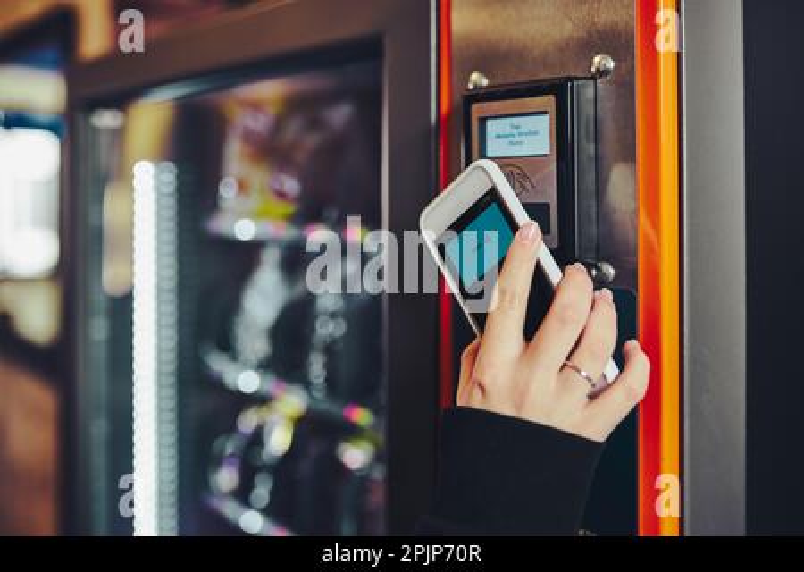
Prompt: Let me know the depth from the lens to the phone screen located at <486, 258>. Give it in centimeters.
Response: 82.1 centimeters.

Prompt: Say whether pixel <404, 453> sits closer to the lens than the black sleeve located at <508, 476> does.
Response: Nope.

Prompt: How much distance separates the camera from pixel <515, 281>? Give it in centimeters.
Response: 76.0 centimeters.

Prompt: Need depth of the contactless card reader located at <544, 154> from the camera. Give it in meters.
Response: 0.830 meters.

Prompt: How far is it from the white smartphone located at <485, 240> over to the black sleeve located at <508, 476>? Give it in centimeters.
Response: 13.5 centimeters.

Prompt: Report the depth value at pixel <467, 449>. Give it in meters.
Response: 0.761 meters.

